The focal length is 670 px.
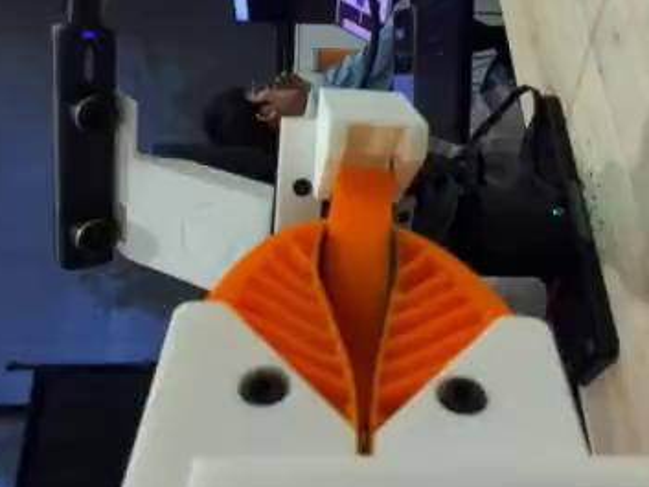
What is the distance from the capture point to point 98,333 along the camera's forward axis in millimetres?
2007

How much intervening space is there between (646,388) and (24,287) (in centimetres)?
196.1

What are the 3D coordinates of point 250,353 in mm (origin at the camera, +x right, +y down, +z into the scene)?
(-13, 19, 119)

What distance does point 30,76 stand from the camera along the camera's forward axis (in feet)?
7.311

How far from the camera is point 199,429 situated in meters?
0.103

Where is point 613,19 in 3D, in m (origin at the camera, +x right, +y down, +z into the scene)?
(0.173, -0.135, 0.389)

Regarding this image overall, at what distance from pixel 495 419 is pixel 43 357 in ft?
6.751

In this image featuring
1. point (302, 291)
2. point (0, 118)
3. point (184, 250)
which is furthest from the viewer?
point (0, 118)

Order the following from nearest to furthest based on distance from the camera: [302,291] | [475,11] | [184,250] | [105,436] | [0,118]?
1. [302,291]
2. [184,250]
3. [475,11]
4. [105,436]
5. [0,118]

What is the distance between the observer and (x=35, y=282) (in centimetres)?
202.7

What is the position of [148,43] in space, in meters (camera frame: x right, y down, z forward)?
(-0.614, -0.700, 2.324)

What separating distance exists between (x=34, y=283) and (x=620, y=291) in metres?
1.932

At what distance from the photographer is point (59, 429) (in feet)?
4.948

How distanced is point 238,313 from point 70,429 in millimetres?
1531

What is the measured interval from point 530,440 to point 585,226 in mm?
352

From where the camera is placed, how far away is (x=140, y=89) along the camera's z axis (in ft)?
7.446

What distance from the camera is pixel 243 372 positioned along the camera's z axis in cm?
11.5

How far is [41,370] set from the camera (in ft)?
5.239

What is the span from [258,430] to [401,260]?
6.4 centimetres

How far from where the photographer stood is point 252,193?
0.304 metres

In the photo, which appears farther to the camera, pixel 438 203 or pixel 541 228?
pixel 541 228

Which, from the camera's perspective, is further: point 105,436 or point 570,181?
point 105,436

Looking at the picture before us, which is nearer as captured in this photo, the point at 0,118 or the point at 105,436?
the point at 105,436
